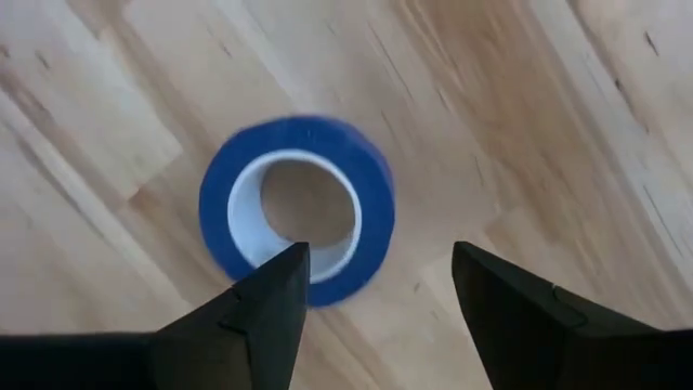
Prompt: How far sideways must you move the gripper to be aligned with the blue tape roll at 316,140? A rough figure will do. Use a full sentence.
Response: Measured left/right from the fingertips, the blue tape roll at 316,140 sits 0.02 m left.

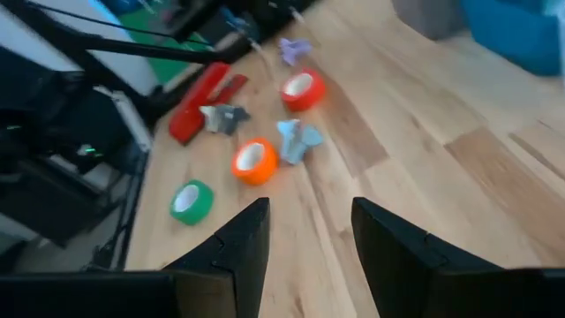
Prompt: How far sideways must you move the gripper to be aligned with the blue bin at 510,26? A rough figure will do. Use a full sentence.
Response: Measured left/right from the fingertips, the blue bin at 510,26 sits 0.18 m right.

